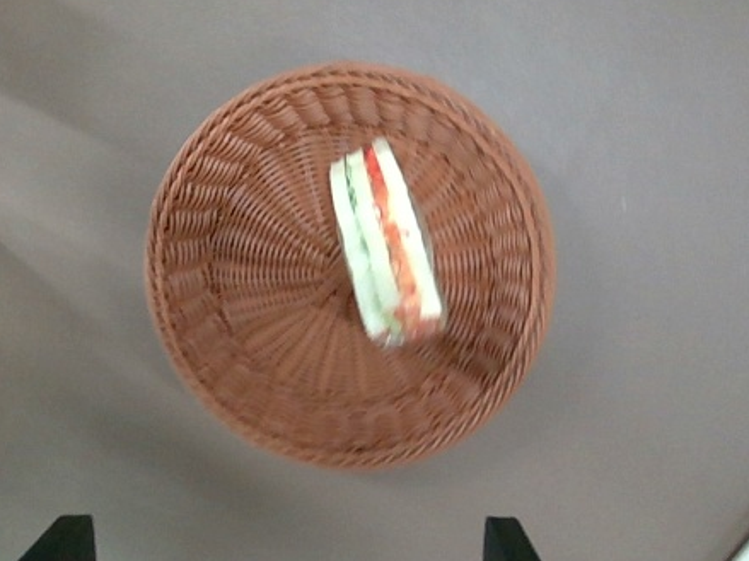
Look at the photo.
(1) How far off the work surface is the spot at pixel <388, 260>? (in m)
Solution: around 0.104 m
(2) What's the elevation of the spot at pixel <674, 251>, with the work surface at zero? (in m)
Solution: around 0.000 m
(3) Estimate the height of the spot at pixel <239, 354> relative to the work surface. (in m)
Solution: around 0.018 m
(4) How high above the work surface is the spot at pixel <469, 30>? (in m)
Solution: around 0.000 m
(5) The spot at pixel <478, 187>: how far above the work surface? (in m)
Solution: around 0.019 m
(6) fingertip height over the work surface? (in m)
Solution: around 0.370 m
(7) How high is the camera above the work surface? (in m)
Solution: around 0.517 m
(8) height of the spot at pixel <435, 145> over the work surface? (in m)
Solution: around 0.016 m
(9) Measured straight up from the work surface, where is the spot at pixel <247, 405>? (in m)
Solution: around 0.041 m
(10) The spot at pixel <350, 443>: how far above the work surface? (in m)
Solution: around 0.041 m
